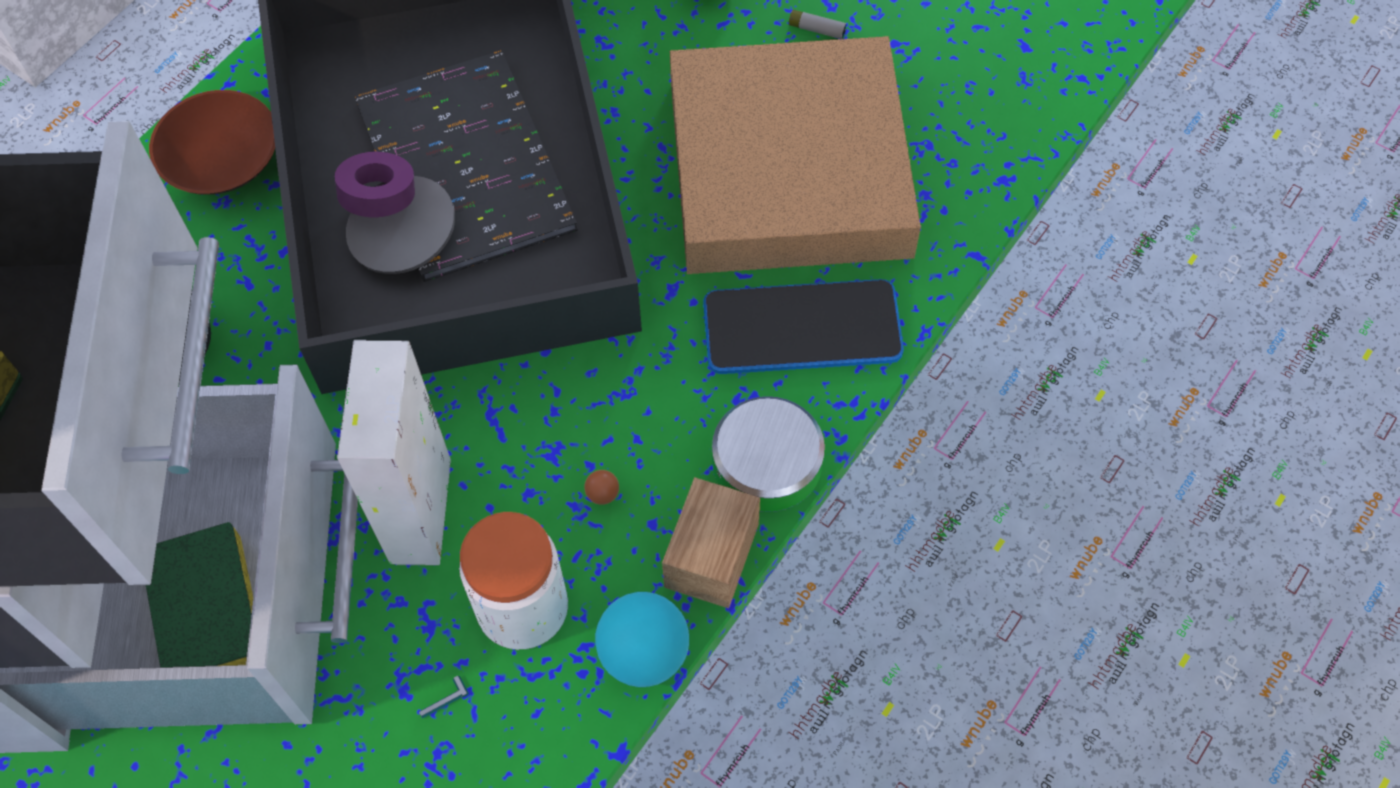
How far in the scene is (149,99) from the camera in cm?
249.8

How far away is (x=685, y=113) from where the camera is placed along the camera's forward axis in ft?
4.355

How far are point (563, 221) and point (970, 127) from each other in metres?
0.363

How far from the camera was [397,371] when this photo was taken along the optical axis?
105.6 centimetres

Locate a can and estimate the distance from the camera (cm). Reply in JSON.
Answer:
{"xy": [769, 451], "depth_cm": 119.6}

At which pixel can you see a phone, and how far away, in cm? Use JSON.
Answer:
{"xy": [802, 326], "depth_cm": 127.7}

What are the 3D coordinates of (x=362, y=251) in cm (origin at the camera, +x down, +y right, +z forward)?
(-11.7, -27.8, 130.7)

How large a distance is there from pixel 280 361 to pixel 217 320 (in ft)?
0.223

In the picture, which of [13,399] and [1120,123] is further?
[1120,123]

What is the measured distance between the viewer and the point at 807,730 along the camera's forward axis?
6.633ft

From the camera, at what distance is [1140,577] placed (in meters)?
2.112

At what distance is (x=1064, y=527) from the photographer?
7.043 feet

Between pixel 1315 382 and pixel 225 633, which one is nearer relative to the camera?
pixel 225 633

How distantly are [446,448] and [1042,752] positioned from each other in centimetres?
108.9

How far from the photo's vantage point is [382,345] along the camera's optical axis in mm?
1065

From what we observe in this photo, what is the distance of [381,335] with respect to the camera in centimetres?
120.5

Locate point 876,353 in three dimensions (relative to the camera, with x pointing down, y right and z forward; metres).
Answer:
(-0.032, 0.140, 1.265)

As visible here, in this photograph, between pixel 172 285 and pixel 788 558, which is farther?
pixel 788 558

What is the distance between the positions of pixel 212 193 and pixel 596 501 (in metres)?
0.428
